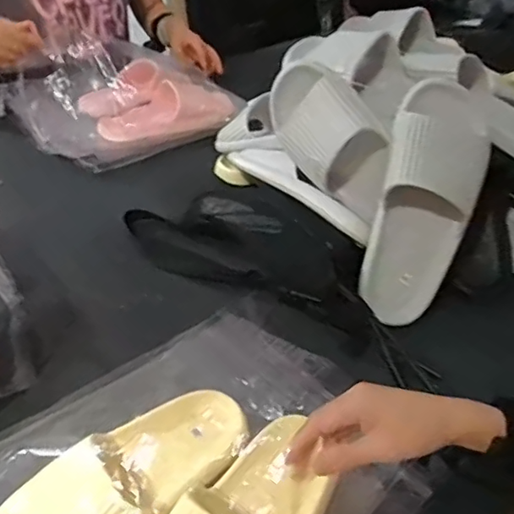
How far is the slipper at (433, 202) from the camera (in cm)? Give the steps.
Opposite edges: (448, 80), (394, 326)
True span parallel to the image plane ~ 28.5 cm
Span in pixels = sqrt((448 - 394)**2 + (326 - 80)**2) = 252 px
Focal length ~ 550 px
Distance from the camera = focal length * true span / span in pixels = 550 * 28.5 / 252 = 62.2 cm
